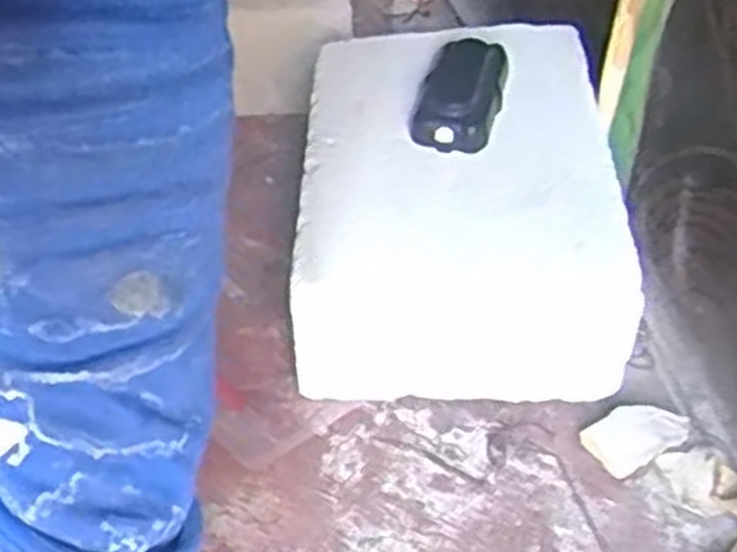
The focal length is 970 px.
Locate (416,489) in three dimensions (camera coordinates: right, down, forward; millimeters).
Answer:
(27, 121, 554)

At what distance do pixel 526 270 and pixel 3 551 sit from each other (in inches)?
13.89

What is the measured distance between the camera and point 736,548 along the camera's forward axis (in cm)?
51.0

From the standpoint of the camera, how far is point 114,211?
27.8cm

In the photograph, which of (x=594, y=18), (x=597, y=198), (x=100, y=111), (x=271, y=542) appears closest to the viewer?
(x=100, y=111)

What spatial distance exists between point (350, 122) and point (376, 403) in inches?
7.33

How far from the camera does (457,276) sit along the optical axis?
1.870 ft

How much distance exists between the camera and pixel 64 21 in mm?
271

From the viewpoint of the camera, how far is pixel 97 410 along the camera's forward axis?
283 mm

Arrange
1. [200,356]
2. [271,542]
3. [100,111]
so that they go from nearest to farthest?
[100,111]
[200,356]
[271,542]

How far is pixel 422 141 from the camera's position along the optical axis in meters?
0.623

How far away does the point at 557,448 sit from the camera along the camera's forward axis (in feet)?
1.864

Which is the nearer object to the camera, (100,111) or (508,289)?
(100,111)

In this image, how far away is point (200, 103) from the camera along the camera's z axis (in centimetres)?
28.5

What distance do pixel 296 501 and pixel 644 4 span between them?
39.2 centimetres

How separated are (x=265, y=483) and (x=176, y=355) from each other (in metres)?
0.274

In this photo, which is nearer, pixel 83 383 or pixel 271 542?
pixel 83 383

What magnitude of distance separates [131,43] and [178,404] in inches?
4.28

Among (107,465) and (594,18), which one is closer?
(107,465)

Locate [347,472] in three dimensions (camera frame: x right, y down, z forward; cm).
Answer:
(-1.2, 11.3, 56.1)

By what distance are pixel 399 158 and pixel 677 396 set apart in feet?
0.738

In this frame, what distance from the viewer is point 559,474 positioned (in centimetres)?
55.7

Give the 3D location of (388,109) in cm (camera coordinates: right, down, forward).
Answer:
(1.3, -11.2, 65.0)
